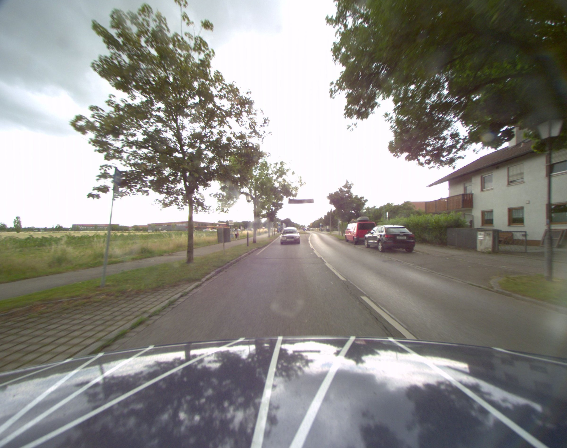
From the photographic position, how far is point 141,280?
20.4 ft

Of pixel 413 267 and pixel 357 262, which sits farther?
pixel 357 262

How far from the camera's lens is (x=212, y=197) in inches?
383

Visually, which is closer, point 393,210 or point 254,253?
point 254,253

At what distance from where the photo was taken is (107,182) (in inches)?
255

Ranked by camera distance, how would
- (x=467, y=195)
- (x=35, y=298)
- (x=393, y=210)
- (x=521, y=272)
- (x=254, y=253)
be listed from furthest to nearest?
(x=393, y=210) > (x=467, y=195) > (x=254, y=253) > (x=521, y=272) > (x=35, y=298)

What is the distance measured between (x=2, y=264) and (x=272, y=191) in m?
14.6

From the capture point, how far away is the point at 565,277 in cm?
656

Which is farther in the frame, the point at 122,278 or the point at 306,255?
the point at 306,255

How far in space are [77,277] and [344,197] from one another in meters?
23.4

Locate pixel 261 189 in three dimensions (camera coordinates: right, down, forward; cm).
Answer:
(-185, -281, 1747)

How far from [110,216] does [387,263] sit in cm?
1027

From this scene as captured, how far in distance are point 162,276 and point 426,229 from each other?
693 inches

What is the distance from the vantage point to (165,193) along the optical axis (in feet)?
29.4

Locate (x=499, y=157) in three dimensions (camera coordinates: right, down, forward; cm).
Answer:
(1677, -517, 1712)

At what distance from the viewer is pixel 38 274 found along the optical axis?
701 centimetres

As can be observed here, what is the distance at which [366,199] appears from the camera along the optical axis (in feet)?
82.2

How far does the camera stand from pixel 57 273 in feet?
24.8

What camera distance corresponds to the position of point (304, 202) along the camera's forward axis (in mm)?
36623

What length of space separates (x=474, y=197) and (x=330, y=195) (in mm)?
12605

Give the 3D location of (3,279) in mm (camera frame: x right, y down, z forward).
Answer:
(-8317, 1655, 6189)

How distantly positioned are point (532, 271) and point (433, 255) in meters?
4.69

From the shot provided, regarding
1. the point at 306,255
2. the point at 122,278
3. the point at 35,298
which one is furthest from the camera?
the point at 306,255
